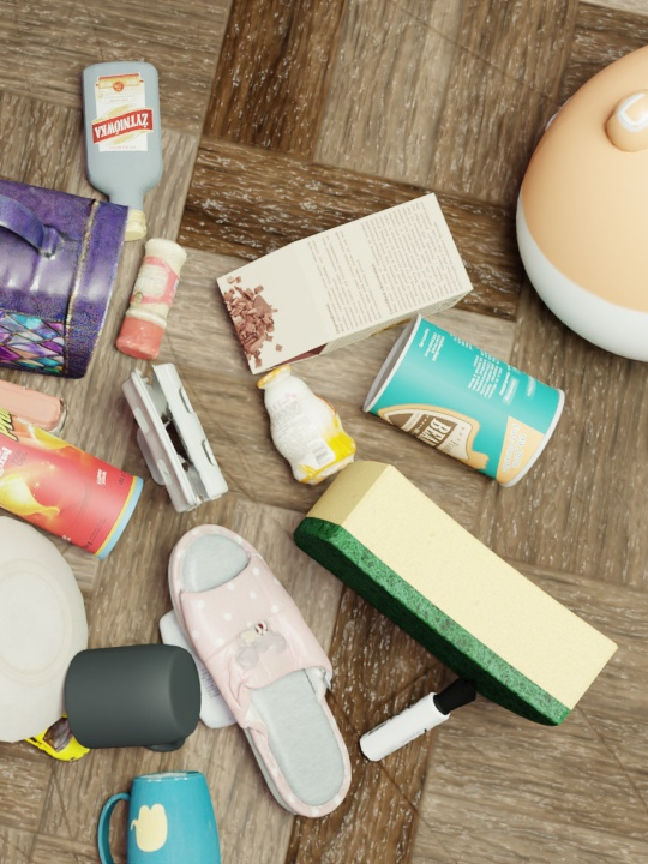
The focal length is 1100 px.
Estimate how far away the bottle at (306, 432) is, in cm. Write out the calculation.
Edges: (269, 371), (334, 474)
Actual size parallel to the image plane: about 11.0 cm
Apparent size = sqrt((334 - 269)^2 + (474 - 371)^2) = 122 px
Depth = focal length * actual size / apparent size = 1100 * 11.0 / 122 = 99.2 cm
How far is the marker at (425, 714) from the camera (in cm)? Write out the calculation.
Edges: (362, 752), (475, 684)
Actual size parallel to the image plane: about 11.4 cm
Apparent size = sqrt((475 - 362)^2 + (752 - 684)^2) = 132 px
Depth = focal length * actual size / apparent size = 1100 * 11.4 / 132 = 95.0 cm
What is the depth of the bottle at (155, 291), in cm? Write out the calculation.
Edges: (169, 240), (134, 357)
Actual size parallel to the image plane: about 11.3 cm
Apparent size = sqrt((169 - 134)^2 + (357 - 240)^2) = 122 px
Depth = focal length * actual size / apparent size = 1100 * 11.3 / 122 = 101.9 cm
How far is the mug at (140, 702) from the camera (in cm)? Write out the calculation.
Edges: (63, 696), (201, 696)
Actual size parallel to the image plane: about 12.0 cm
Apparent size = 201 - 63 = 138 px
Depth = focal length * actual size / apparent size = 1100 * 12.0 / 138 = 95.7 cm
